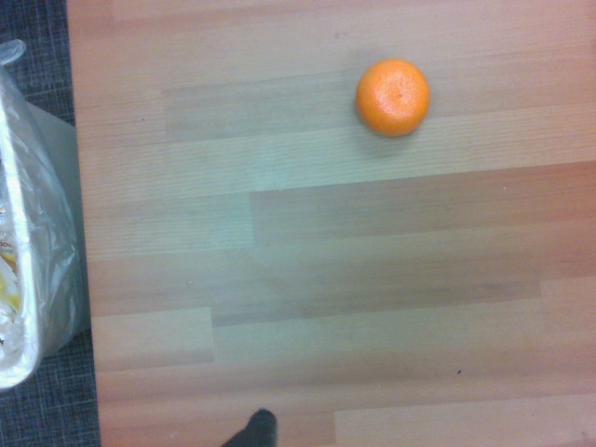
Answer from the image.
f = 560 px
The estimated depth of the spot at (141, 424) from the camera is 421 millimetres.
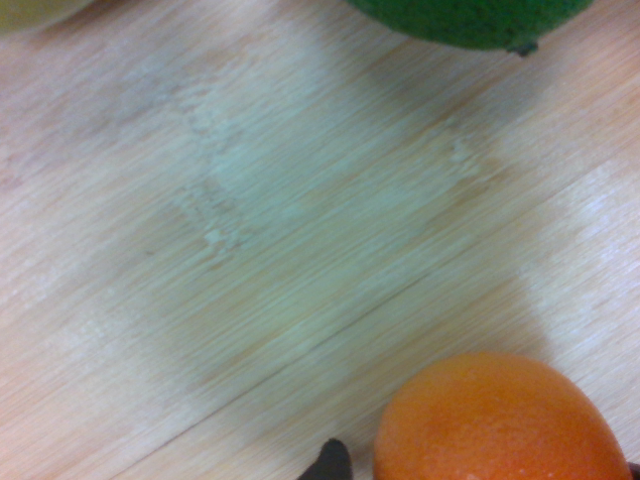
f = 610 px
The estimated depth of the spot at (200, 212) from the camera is 139 millimetres.
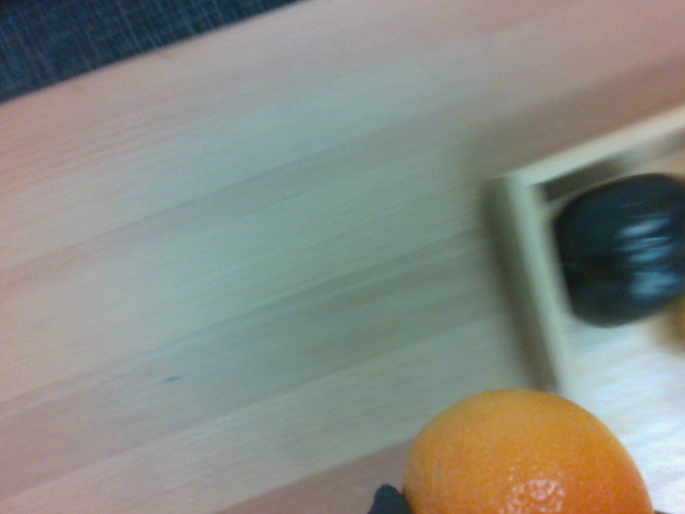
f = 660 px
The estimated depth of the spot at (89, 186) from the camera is 279 millimetres.
